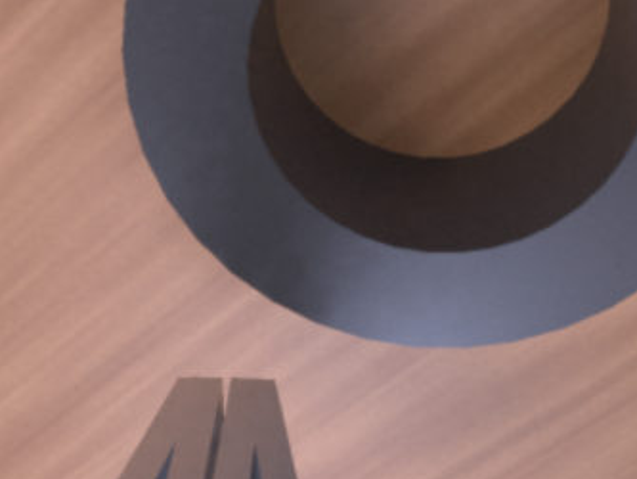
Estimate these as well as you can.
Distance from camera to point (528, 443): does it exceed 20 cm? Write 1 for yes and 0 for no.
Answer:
0
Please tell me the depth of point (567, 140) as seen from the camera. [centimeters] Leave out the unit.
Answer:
9.4
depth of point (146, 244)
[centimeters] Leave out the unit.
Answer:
11.1
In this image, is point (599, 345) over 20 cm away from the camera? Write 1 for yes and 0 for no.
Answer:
0
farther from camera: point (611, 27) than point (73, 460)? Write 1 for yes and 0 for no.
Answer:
0
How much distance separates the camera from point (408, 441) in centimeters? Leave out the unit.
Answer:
12.3
